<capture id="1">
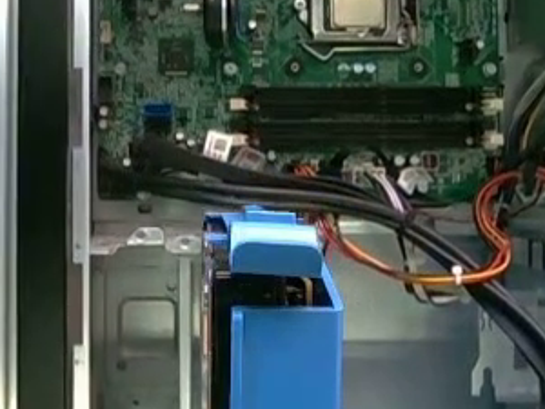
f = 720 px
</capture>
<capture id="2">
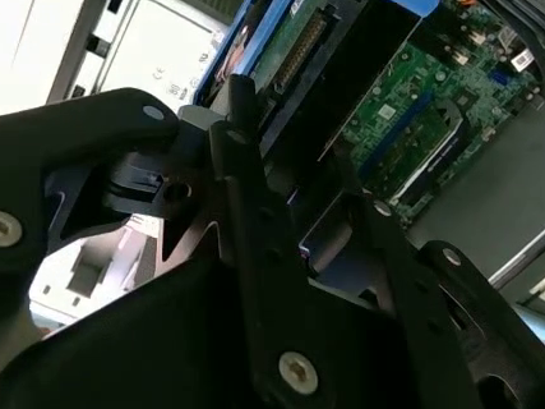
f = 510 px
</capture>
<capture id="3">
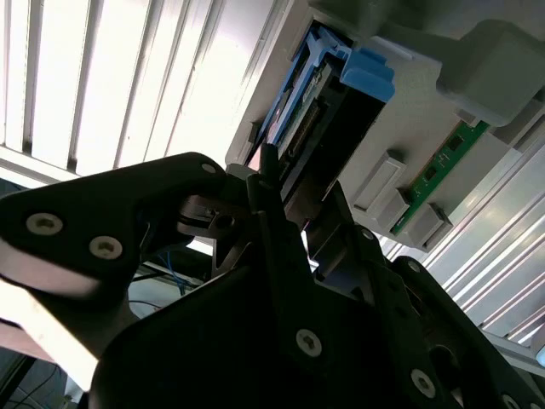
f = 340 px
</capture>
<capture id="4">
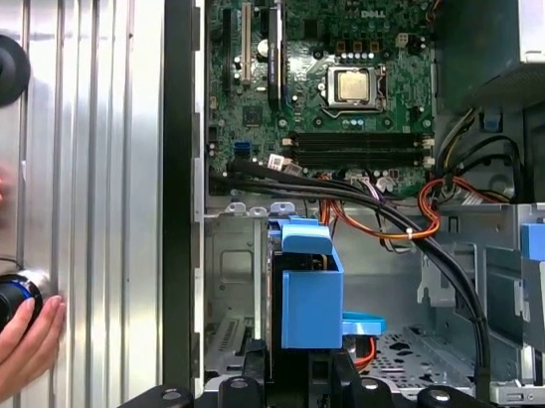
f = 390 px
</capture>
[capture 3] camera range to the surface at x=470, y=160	27.9 centimeters
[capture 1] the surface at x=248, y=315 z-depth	12.6 centimeters
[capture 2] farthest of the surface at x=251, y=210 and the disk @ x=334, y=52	The disk @ x=334, y=52
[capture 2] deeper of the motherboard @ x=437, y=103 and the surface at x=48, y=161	The motherboard @ x=437, y=103
